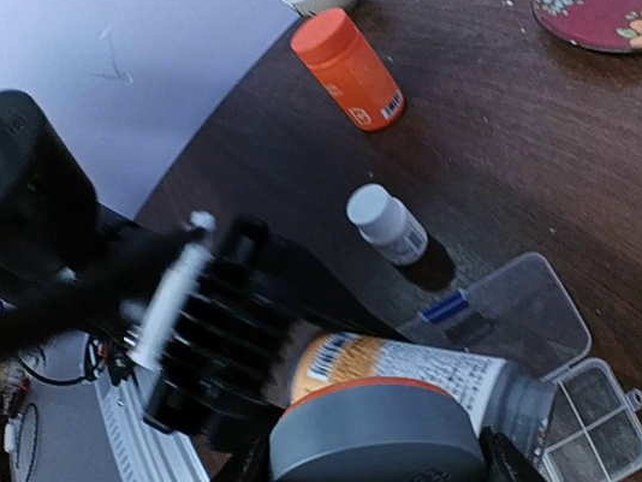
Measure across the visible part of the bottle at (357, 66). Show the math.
Physical size: about 4.9 cm
Endpoints: (327, 90), (374, 53)
Size in the image = sqrt((374 - 327)^2 + (90 - 53)^2) = 60 px
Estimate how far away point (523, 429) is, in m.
0.114
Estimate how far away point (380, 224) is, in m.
0.245
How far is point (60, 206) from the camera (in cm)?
11.8
